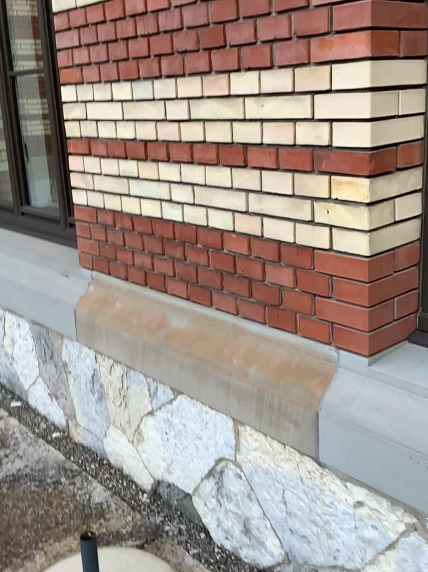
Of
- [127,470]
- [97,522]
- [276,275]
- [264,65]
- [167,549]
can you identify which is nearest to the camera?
[264,65]

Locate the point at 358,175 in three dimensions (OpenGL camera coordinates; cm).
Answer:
(38, 29, -167)

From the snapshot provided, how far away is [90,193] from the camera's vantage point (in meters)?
2.72

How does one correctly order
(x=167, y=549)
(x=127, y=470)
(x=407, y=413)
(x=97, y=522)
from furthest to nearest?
(x=127, y=470), (x=97, y=522), (x=167, y=549), (x=407, y=413)

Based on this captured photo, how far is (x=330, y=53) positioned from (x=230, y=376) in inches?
40.8

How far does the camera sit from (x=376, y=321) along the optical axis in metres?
1.81

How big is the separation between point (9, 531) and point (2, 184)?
8.22ft

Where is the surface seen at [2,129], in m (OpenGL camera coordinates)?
(-1.37, 1.01, -4.12)

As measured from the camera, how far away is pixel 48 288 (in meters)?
3.10

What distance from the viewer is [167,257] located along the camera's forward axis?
2393 mm

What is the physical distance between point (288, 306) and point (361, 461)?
49 cm

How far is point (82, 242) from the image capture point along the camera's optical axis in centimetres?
289

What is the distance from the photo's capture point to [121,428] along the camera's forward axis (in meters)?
2.71

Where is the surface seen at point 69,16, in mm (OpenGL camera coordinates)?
(-574, 1067, -2498)

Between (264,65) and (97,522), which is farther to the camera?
(97,522)

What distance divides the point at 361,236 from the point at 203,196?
625 mm

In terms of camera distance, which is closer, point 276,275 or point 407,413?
point 407,413

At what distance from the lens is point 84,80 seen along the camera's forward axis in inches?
99.6

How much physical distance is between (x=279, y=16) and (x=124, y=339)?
4.50 ft

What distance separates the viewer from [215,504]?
2332mm

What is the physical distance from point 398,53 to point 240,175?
0.59 m

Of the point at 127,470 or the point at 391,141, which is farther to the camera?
the point at 127,470

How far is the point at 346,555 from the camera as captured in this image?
1.89 meters
